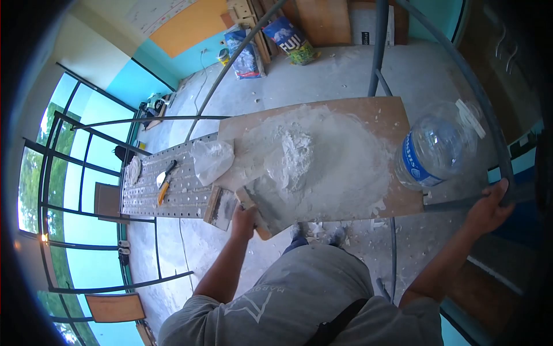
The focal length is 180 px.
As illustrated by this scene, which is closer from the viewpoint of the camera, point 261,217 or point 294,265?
point 294,265

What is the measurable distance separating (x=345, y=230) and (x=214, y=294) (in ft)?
3.69

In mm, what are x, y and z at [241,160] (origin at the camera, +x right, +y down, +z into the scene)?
(-145, -55, 657)

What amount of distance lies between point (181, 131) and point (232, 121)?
1.72m

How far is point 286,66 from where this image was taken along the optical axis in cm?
175.4

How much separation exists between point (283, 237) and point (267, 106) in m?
1.27

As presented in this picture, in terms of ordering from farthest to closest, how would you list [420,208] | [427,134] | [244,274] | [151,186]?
[244,274]
[151,186]
[420,208]
[427,134]

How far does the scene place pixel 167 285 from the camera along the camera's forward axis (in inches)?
64.09

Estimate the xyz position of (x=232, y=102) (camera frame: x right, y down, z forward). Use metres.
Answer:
(-0.538, -0.822, 1.837)

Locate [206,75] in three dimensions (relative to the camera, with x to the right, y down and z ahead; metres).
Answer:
(-1.056, -1.419, 2.096)

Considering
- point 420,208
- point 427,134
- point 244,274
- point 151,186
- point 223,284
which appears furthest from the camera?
point 244,274

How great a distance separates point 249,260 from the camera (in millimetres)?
1439

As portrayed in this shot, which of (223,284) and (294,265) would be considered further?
(223,284)

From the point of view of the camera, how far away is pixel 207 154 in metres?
0.67

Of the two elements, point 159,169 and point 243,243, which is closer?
point 243,243

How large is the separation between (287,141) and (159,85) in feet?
8.83

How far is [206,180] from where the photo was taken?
2.102 feet

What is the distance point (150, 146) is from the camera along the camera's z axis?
2150 millimetres

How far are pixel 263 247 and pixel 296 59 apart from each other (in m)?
1.90

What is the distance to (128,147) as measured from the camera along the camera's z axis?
1.04 meters

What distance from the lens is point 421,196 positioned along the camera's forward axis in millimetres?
433

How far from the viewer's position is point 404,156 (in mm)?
372

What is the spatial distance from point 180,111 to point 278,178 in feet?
7.52
